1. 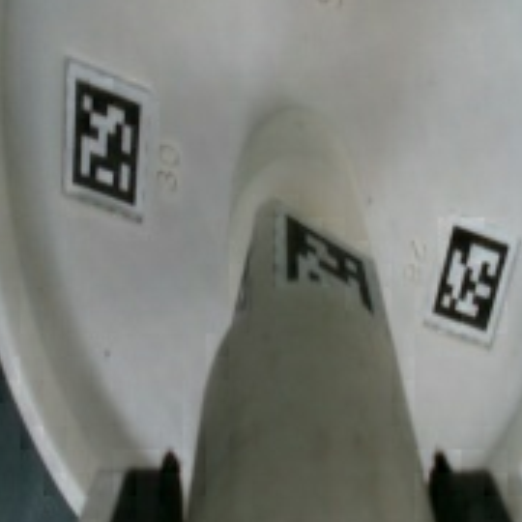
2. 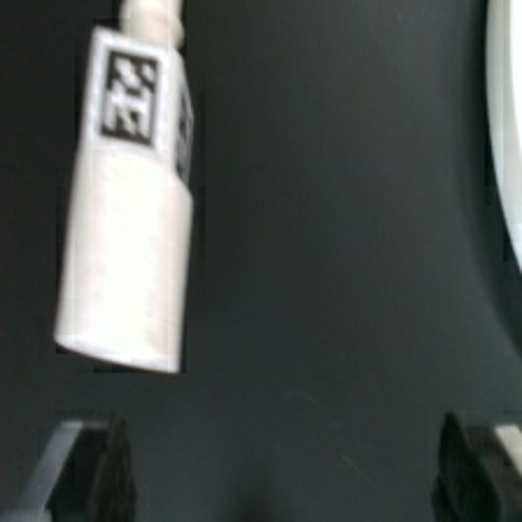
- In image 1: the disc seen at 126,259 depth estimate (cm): 16.3
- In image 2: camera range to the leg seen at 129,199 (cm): 12.2
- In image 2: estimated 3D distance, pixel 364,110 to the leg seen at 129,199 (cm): 10.7
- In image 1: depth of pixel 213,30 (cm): 14.1
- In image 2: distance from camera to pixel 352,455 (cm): 16.4
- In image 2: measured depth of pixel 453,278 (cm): 16.9
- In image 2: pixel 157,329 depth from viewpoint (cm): 12.3
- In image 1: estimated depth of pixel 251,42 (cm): 14.2
